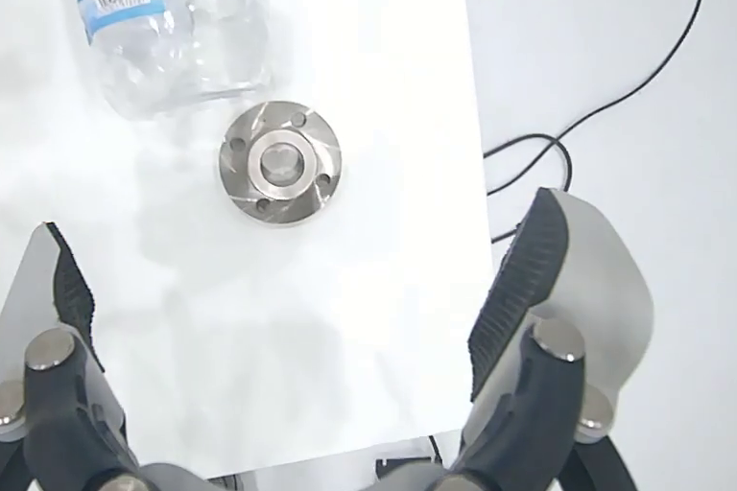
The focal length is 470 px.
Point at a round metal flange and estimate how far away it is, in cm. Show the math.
Pixel: (277, 152)
Edges: (252, 107), (307, 216)
Size in pixels = √((307 − 252)² + (216 − 107)²) = 122 px
Physical size ≈ 5.6 cm
Distance = focal length × physical size ÷ size in pixels = 470 × 5.6 ÷ 122 = 21.6 cm
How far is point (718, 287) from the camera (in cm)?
87.6
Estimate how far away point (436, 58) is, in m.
0.223
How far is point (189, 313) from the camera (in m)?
0.227
